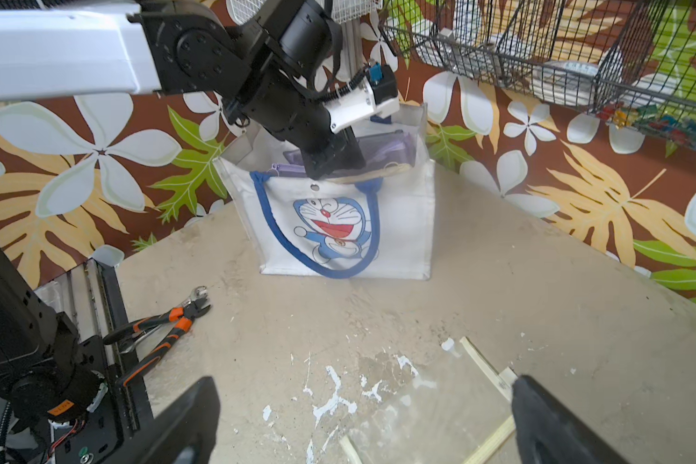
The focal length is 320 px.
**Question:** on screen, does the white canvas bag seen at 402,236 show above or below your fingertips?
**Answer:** above

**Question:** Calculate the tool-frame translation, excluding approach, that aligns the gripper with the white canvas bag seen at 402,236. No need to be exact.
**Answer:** right: 6 centimetres; down: 17 centimetres

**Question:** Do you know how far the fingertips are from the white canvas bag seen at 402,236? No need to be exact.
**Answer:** 41 centimetres

